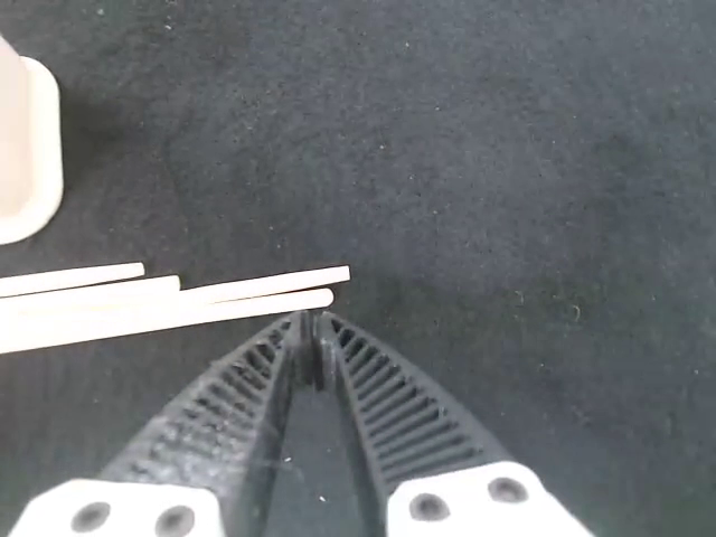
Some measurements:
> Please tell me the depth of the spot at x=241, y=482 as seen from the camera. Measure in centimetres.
Approx. 8.0 cm
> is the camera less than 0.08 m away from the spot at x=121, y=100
No
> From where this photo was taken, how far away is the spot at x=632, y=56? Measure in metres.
Approx. 0.187 m
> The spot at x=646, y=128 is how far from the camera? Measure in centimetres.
Approx. 17.9 cm
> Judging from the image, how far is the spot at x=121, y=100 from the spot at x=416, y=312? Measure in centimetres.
Approx. 13.2 cm
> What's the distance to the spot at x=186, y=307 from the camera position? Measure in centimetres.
Approx. 16.6 cm
